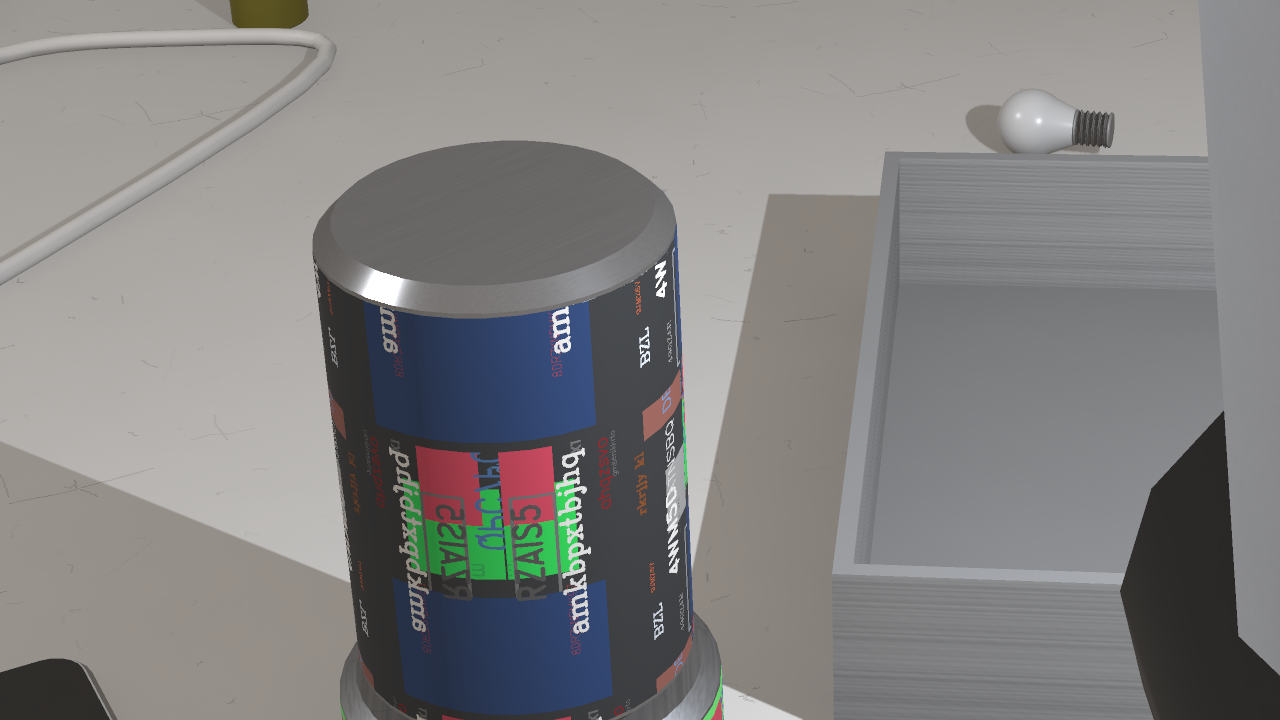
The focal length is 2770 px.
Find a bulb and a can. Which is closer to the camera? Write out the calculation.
Bulb: at (1050, 124), depth ≈ 89.1 cm
Can: at (510, 431), depth ≈ 54.3 cm
Depths: 54.3 < 89.1
Closer: can
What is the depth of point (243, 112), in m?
0.965
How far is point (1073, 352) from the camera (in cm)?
78.6
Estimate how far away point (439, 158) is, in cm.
58.3
